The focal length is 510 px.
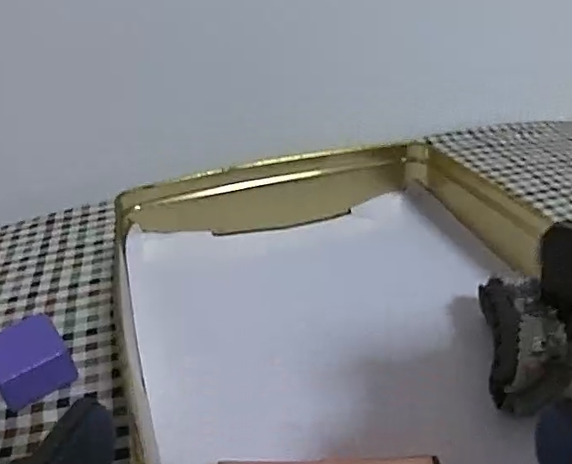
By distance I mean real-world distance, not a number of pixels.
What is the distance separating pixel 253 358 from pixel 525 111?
0.429 meters

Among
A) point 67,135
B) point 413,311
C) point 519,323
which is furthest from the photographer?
point 67,135

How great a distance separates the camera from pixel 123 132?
36.6cm

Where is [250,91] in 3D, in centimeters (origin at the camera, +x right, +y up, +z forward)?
(-2.9, 11.1, 38.8)

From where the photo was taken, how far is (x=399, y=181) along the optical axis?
340 mm

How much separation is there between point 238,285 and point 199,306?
27 mm

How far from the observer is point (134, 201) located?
284mm

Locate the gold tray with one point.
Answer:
(147, 339)

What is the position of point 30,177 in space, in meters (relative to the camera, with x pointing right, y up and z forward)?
(-0.197, 0.043, 0.351)

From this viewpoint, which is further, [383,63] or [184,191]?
[383,63]

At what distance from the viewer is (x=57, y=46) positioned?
1.033ft

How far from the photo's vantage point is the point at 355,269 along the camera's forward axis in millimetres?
286

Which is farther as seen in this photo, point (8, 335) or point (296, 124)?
point (296, 124)

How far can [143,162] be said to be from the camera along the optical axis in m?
0.384

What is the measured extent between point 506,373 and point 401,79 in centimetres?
31.9

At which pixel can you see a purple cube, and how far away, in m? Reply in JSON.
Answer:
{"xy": [28, 360], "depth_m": 0.206}

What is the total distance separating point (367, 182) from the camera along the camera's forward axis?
1.090ft

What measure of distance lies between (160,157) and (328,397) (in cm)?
25.3

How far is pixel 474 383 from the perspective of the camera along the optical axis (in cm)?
20.2
